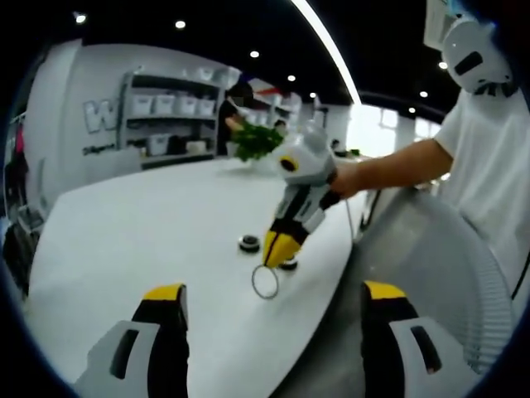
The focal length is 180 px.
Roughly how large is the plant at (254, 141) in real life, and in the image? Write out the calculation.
Physical size ≈ 23.4 cm
Opposite edges: (238, 158), (267, 128)
Size in pixels = sqrt((267 - 238)^2 + (158 - 128)^2) = 42 px
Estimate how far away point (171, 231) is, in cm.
36.3
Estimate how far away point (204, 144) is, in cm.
255.7
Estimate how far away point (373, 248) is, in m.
0.319
